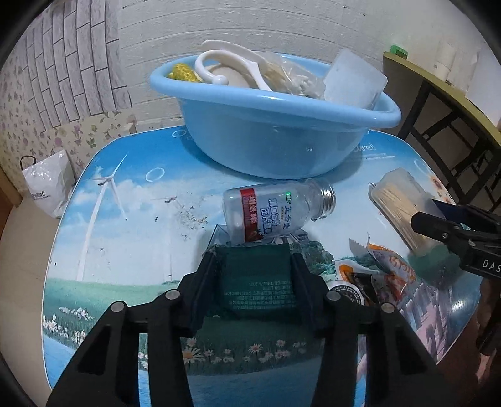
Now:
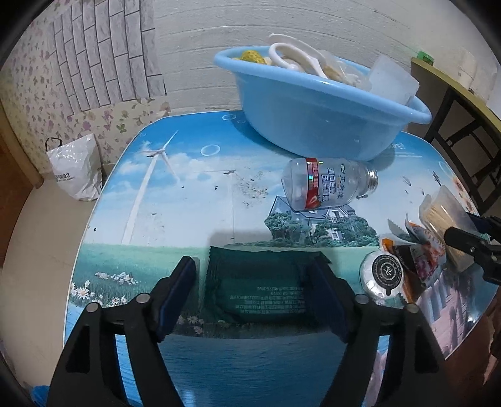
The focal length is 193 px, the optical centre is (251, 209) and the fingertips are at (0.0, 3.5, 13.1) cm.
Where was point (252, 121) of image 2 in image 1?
[196, 140]
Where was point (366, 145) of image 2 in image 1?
[323, 155]
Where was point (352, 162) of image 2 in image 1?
[302, 185]
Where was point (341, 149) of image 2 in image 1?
[291, 162]
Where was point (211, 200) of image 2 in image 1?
[151, 233]
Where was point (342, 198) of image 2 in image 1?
[289, 227]
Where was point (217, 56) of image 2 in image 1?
[151, 75]
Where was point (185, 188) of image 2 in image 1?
[128, 220]
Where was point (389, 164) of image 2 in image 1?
[355, 171]
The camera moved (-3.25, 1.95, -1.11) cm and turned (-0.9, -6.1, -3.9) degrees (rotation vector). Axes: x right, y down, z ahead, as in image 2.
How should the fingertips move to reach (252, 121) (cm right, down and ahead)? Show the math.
Same point in image 1: (196, 140)
Lens distortion: too large to triangulate
Estimated depth ≈ 18.8 cm
Right of the camera ≈ 0.1 cm
Down from the camera ≈ -9.2 cm
Offset = (right, down, depth) - fingertips = (0.1, -9.2, 18.8) - (0.0, 3.5, 13.1) = (0.1, -12.7, 5.7) cm
Would closing now pinch that exact spot? no
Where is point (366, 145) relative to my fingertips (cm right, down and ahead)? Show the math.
Same point in image 1: (323, 155)
Lens distortion: too large to triangulate
Estimated depth ≈ 14.4 cm
Right of the camera ≈ 10.4 cm
Down from the camera ≈ -5.8 cm
Offset = (right, down, depth) - fingertips = (10.4, -5.8, 14.4) - (0.0, 3.5, 13.1) = (10.4, -9.3, 1.3) cm
Would closing now pinch that exact spot? no
